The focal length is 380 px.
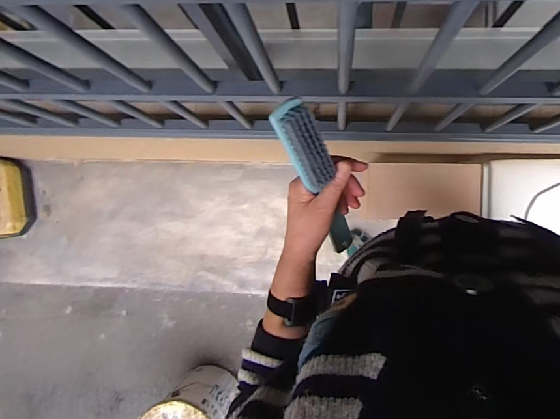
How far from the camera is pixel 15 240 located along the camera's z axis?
161.7 cm

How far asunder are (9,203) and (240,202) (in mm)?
868

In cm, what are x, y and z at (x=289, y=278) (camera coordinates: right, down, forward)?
(1.1, 8.0, 44.0)

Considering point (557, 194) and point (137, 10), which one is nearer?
point (137, 10)

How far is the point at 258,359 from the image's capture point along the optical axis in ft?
1.489

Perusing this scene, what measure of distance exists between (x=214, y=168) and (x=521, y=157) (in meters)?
1.072

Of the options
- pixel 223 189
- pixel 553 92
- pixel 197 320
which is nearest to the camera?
pixel 553 92

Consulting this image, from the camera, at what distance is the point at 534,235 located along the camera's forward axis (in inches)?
16.25

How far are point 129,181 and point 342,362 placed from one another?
1.525m

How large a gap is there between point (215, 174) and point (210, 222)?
0.638 ft

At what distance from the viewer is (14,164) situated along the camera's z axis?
154.5 centimetres

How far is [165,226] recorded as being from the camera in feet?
5.043

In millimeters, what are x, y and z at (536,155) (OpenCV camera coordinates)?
(720, -151, 1010)

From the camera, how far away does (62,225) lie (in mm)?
1644

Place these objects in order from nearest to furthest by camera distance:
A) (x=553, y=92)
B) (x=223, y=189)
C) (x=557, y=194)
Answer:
(x=553, y=92) < (x=557, y=194) < (x=223, y=189)

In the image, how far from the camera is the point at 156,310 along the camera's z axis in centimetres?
170.5

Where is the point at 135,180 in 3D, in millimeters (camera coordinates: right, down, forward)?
(-592, -120, 1626)

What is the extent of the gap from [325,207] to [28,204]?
1575 millimetres

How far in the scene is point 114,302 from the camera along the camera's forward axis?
173.4 cm

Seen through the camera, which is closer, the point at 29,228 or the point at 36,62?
the point at 36,62

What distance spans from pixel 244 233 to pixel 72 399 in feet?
3.759

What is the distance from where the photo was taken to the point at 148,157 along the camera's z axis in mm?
1540
